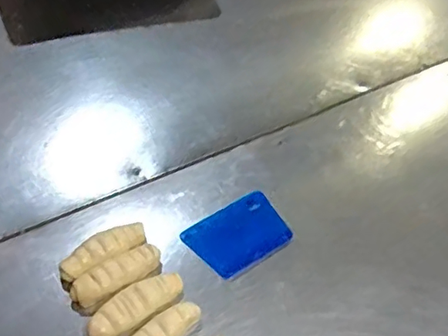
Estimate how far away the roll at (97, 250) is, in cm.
65.3
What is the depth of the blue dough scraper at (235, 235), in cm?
68.2
